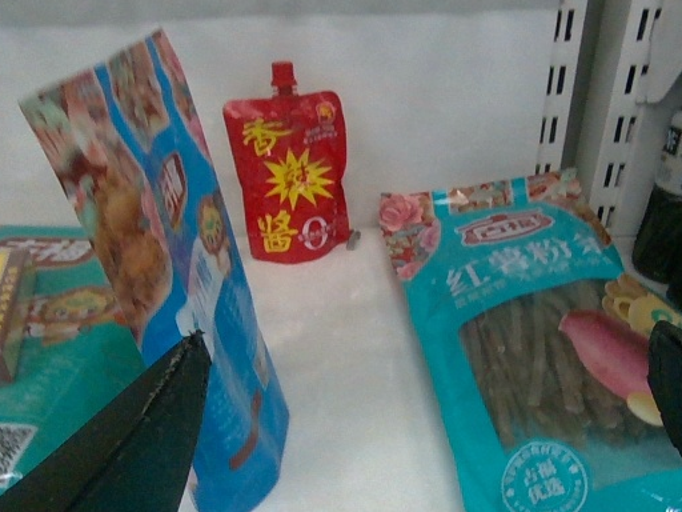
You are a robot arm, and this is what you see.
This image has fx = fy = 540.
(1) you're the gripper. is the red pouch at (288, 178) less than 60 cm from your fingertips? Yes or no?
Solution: yes
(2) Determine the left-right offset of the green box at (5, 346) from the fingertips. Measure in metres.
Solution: left 0.218 m
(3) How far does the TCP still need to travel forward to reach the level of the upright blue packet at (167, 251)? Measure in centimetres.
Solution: 9.9 cm
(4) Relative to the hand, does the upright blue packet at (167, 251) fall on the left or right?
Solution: left
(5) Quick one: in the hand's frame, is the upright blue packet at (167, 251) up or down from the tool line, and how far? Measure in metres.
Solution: down 0.038 m
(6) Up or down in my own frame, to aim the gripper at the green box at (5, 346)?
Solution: down
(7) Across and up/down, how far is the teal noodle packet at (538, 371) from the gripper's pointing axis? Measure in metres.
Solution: right 0.089 m and down 0.162 m
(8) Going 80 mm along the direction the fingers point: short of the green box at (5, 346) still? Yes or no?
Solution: yes
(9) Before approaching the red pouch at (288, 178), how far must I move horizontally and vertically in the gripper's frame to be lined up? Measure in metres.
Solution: left 0.084 m and down 0.123 m
